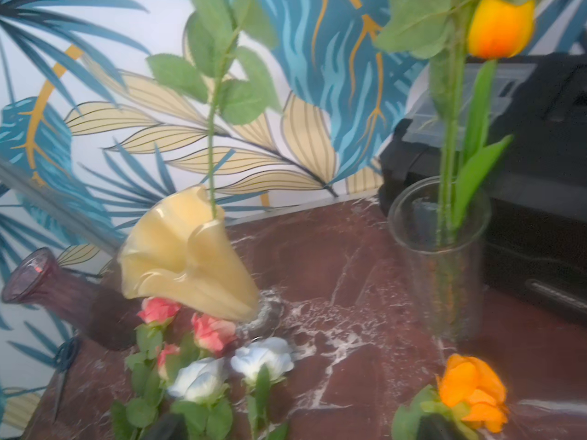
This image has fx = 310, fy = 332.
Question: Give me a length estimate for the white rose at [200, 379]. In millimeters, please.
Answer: 77mm

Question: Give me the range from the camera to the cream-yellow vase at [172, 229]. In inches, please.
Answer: 16.8in

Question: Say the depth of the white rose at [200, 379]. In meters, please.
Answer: 0.449m

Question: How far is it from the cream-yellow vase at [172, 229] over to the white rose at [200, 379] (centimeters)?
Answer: 20.4cm

